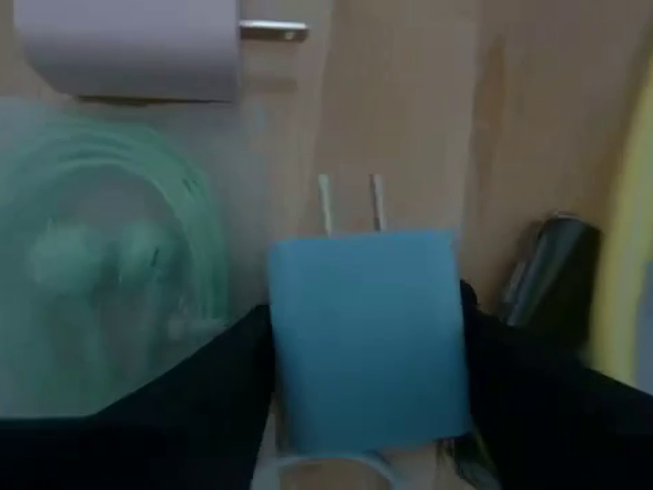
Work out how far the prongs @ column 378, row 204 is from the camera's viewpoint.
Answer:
120 mm
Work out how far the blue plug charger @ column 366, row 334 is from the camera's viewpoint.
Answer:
89 mm
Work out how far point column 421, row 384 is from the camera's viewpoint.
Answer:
89 mm
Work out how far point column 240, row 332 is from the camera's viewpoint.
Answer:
86 mm
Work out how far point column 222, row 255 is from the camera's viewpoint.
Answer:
113 mm
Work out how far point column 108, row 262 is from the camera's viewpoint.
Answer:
108 mm
